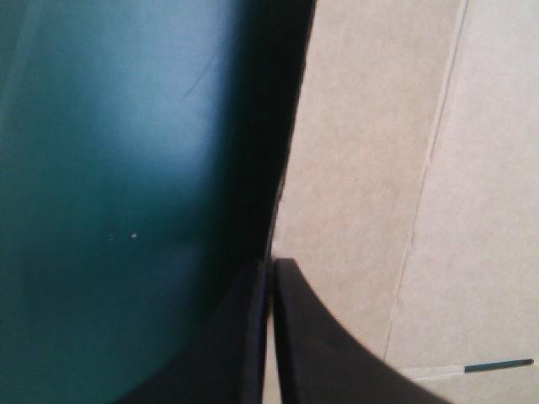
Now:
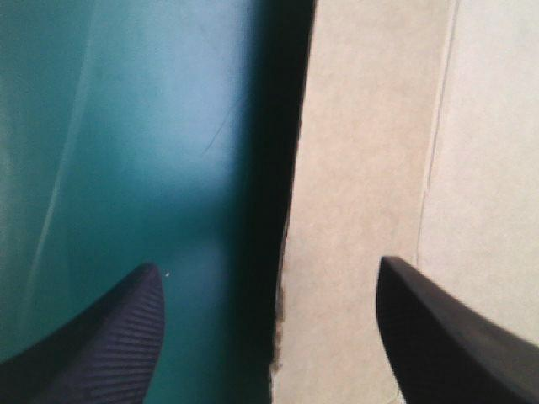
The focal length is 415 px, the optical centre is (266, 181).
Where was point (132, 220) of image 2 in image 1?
[93, 170]
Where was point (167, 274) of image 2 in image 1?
[133, 235]
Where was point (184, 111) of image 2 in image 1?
[162, 45]
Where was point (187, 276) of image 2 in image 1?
[155, 241]
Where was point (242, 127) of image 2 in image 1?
[230, 72]
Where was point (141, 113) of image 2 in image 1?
[110, 42]
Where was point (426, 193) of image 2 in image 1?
[427, 167]
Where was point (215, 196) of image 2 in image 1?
[193, 151]
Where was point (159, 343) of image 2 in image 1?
on the gripper
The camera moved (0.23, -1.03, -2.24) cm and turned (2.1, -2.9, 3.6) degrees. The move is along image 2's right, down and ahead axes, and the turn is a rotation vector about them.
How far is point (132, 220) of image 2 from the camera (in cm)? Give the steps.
Match in image 1: (93, 170)
Lens distortion: small
With the camera's turn undone = (93, 170) rotated by (-2.1, 2.9, -3.6) degrees = (117, 195)
Shift in y = 195 − 220 = -25 px
Pixels from centre = 195 − 181 = 14 px
Depth = (focal length × move down − pixels from centre × move ahead) ÷ shift = (415 × (-1.03) − 14 × (-2.24)) ÷ (-25) = (-427.45 − (-31.36)) ÷ (-25) = -396.09 ÷ (-25) = 15.8 cm
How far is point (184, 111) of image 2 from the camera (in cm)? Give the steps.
Match in image 1: (162, 45)
Lens distortion: small
With the camera's turn undone = (162, 45) rotated by (-2.1, 2.9, -3.6) degrees = (177, 69)
Shift in y = 69 − 111 = -42 px
Pixels from centre = 69 − 181 = -112 px
Depth = (focal length × move down − pixels from centre × move ahead) ÷ shift = (415 × (-1.03) − (-112) × (-2.24)) ÷ (-42) = (-427.45 − 250.88) ÷ (-42) = -678.33 ÷ (-42) = 16.2 cm
